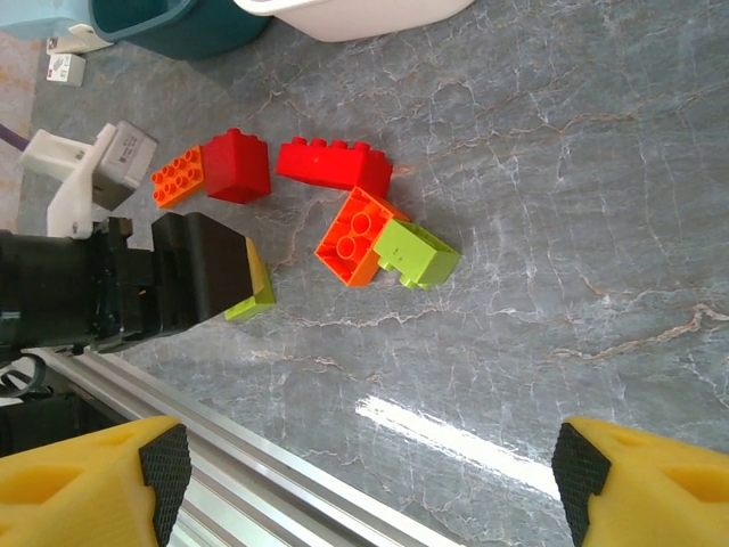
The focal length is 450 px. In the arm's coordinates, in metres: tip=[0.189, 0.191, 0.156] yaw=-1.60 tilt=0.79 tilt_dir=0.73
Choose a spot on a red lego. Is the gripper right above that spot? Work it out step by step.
Red lego: at (337, 165)
Going straight down, the gripper lands at: (543, 365)
Error right in the picture ≈ -0.096 m
Error up in the picture ≈ 0.105 m
Picture right, in the arm's axes = (cos(yaw), sin(yaw)) = (cos(-1.60), sin(-1.60)) = (-0.029, -1.000)
Picture up, in the arm's axes = (-sin(yaw), cos(yaw)) = (1.000, -0.029)
Move = error right * picture right + error up * picture up = -0.096 * (-0.029, -1.000) + 0.105 * (1.000, -0.029) = (0.108, 0.093) m
Target = tip + move = (0.189, 0.191) + (0.108, 0.093) = (0.297, 0.284) m
Length of the move = sqrt(0.108^2 + 0.093^2) = 0.143 m
Lined up (within 0.02 m)? 0.143 >= 0.02, so no
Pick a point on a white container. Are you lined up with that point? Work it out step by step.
White container: at (325, 19)
Going straight down, the gripper lands at: (543, 365)
Error right in the picture ≈ -0.096 m
Error up in the picture ≈ 0.184 m
Picture right, in the arm's axes = (cos(yaw), sin(yaw)) = (cos(-1.60), sin(-1.60)) = (-0.029, -1.000)
Picture up, in the arm's axes = (-sin(yaw), cos(yaw)) = (1.000, -0.029)
Move = error right * picture right + error up * picture up = -0.096 * (-0.029, -1.000) + 0.184 * (1.000, -0.029) = (0.187, 0.091) m
Target = tip + move = (0.189, 0.191) + (0.187, 0.091) = (0.376, 0.282) m
Length of the move = sqrt(0.187^2 + 0.091^2) = 0.208 m
Lined up (within 0.02 m)? 0.208 >= 0.02, so no
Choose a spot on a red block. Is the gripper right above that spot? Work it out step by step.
Red block: at (234, 158)
Going straight down, the gripper lands at: (543, 365)
Error right in the picture ≈ -0.183 m
Error up in the picture ≈ 0.126 m
Picture right, in the arm's axes = (cos(yaw), sin(yaw)) = (cos(-1.60), sin(-1.60)) = (-0.029, -1.000)
Picture up, in the arm's axes = (-sin(yaw), cos(yaw)) = (1.000, -0.029)
Move = error right * picture right + error up * picture up = -0.183 * (-0.029, -1.000) + 0.126 * (1.000, -0.029) = (0.131, 0.179) m
Target = tip + move = (0.189, 0.191) + (0.131, 0.179) = (0.320, 0.370) m
Length of the move = sqrt(0.131^2 + 0.179^2) = 0.222 m
Lined up (within 0.02 m)? 0.222 >= 0.02, so no
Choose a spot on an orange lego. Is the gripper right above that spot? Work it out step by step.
Orange lego: at (180, 177)
Going straight down, the gripper lands at: (543, 365)
Error right in the picture ≈ -0.269 m
Error up in the picture ≈ 0.132 m
Picture right, in the arm's axes = (cos(yaw), sin(yaw)) = (cos(-1.60), sin(-1.60)) = (-0.029, -1.000)
Picture up, in the arm's axes = (-sin(yaw), cos(yaw)) = (1.000, -0.029)
Move = error right * picture right + error up * picture up = -0.269 * (-0.029, -1.000) + 0.132 * (1.000, -0.029) = (0.140, 0.265) m
Target = tip + move = (0.189, 0.191) + (0.140, 0.265) = (0.329, 0.456) m
Length of the move = sqrt(0.140^2 + 0.265^2) = 0.300 m
Lined up (within 0.02 m)? 0.300 >= 0.02, so no
